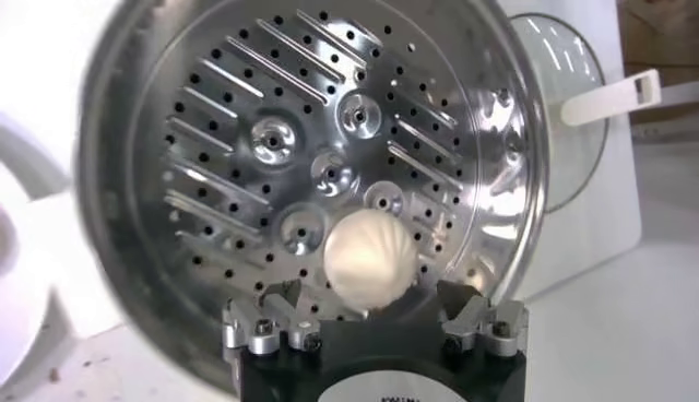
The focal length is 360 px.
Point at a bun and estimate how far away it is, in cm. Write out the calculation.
Position in the image: (371, 302)
Opposite edges: (344, 219), (395, 300)
Span in the image = sqrt((395 - 344)^2 + (300 - 219)^2) = 96 px
Actual span ≈ 7.0 cm
Distance from the camera = focal length * actual span / span in the image = 360 * 7.0 / 96 = 26.2 cm
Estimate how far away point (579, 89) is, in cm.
55.9
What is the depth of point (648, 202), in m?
0.797
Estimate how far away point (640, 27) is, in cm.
159.8
